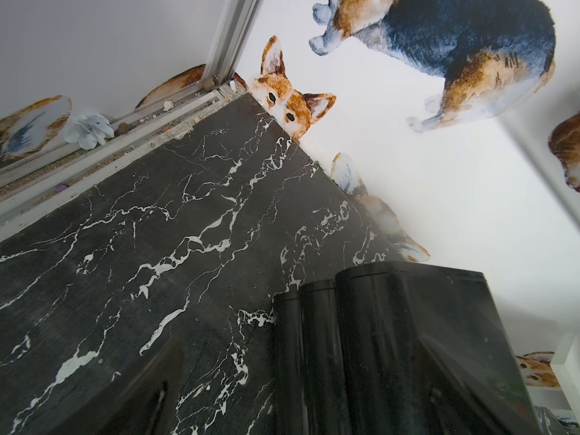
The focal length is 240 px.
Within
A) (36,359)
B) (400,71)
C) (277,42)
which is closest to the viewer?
(36,359)

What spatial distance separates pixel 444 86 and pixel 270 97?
0.28 meters

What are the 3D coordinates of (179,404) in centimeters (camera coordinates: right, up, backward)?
(-10.0, -16.0, -23.0)

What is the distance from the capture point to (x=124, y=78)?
0.31 m

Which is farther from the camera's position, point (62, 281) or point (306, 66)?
point (306, 66)

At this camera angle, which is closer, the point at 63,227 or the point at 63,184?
the point at 63,227

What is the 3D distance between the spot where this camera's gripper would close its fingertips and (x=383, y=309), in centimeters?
10.3

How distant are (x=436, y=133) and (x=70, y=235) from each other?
0.47 m

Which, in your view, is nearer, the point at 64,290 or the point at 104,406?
the point at 104,406

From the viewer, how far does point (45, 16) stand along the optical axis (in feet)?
0.66

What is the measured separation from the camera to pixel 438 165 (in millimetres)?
389

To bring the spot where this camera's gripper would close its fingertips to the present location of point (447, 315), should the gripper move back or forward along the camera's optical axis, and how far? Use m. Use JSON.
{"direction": "forward", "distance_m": 0.090}

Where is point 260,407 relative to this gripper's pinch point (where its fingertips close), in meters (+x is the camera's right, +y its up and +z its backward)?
(-0.034, -0.141, -0.167)

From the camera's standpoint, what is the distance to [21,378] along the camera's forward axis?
19.1cm

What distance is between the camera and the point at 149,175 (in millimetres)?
295

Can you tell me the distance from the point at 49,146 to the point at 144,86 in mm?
133

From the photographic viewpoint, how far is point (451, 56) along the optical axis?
30.0cm

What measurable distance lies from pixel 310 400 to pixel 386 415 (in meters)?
0.08

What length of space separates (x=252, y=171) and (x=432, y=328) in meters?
0.30

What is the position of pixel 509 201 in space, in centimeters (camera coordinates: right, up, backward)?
(34.7, 2.4, -37.0)

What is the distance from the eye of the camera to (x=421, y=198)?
438mm

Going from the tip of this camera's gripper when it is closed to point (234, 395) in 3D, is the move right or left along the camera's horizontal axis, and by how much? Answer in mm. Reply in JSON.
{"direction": "left", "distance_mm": 60}

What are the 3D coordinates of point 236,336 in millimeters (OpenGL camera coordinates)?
(-59, -125, -277)

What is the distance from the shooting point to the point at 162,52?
330 millimetres

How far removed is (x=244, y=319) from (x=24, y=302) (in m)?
0.19

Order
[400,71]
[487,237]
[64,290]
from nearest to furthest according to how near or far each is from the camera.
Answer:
1. [64,290]
2. [400,71]
3. [487,237]

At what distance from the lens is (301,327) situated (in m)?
0.24
